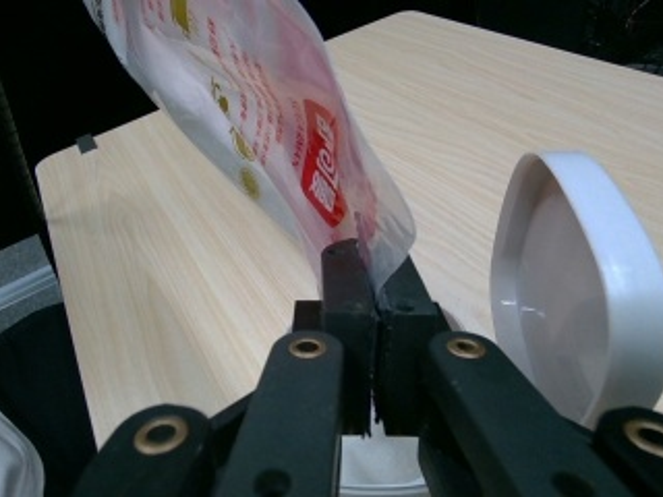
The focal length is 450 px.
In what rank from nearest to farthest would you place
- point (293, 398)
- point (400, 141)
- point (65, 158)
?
1. point (293, 398)
2. point (400, 141)
3. point (65, 158)

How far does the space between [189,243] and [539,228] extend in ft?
1.036

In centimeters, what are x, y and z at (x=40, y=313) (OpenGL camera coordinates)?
(-31.4, -7.0, -47.6)

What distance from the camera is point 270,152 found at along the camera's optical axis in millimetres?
157

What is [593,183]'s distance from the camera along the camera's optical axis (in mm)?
100

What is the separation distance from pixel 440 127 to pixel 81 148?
43.0 centimetres

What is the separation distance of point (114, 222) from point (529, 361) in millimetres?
399

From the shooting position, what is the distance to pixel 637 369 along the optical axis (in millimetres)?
85

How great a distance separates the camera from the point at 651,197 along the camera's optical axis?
34.6 centimetres

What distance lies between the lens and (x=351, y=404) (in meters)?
0.083

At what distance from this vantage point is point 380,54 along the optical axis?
611mm

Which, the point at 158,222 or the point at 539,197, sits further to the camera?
the point at 158,222

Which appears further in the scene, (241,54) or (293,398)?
(241,54)

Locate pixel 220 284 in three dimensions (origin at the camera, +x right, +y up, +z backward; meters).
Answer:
(-0.087, -0.028, -0.351)

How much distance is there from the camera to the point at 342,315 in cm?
8.2

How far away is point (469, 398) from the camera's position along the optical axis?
61mm

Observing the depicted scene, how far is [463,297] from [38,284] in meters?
1.332
